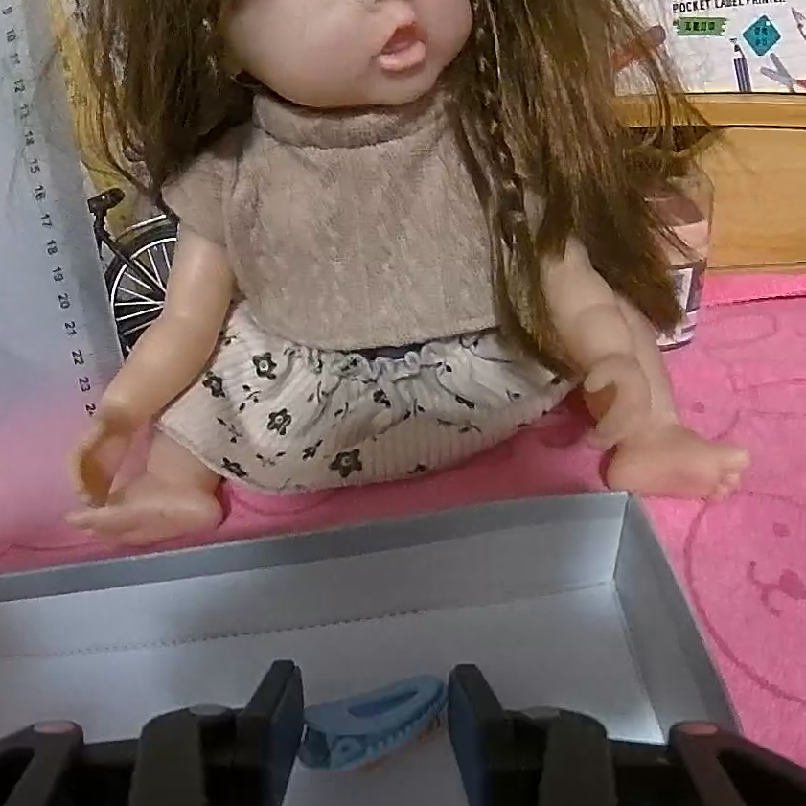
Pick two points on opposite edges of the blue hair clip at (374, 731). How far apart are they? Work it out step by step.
Actual size: about 1.6 cm
Edges: (364, 693), (382, 757)
Size in the image = sqrt((382 - 364)^2 + (757 - 693)^2) = 66 px
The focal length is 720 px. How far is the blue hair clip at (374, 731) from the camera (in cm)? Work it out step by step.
Depth = focal length * actual size / size in the image = 720 * 1.6 / 66 = 17.5 cm
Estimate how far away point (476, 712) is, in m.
0.10
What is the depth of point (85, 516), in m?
0.22
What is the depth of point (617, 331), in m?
0.20
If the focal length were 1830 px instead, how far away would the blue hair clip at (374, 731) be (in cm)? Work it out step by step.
Depth = focal length * actual size / size in the image = 1830 * 1.6 / 66 = 44.4 cm
